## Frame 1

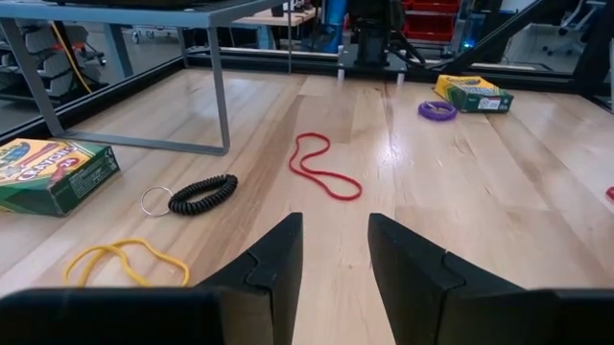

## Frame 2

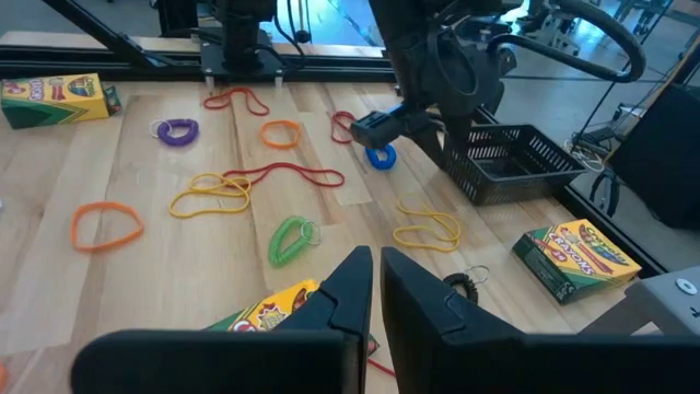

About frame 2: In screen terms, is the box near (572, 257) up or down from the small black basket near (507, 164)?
down

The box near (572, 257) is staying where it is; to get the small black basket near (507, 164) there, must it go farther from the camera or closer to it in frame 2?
closer

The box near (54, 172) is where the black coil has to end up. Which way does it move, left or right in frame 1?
left

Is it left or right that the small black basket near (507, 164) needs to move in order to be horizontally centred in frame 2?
left

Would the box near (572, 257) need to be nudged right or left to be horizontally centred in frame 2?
left

